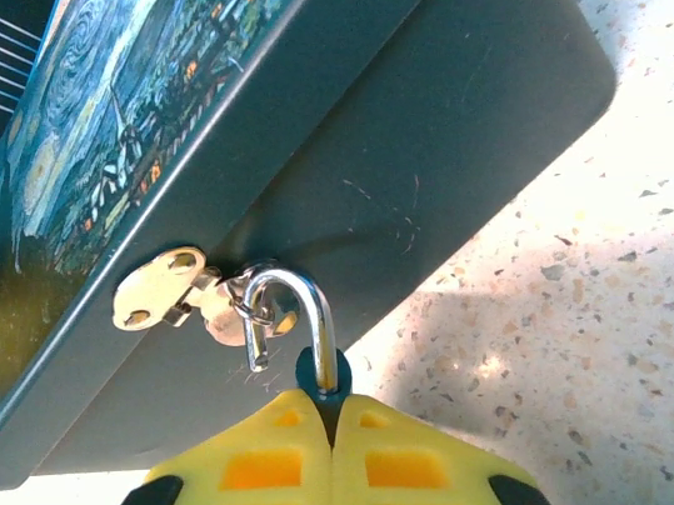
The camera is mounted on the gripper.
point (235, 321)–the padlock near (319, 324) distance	0.8 inches
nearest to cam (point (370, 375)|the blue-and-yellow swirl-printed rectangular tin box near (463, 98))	the blue-and-yellow swirl-printed rectangular tin box near (463, 98)
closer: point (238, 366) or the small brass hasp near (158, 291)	the small brass hasp near (158, 291)
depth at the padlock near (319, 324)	3.4 inches
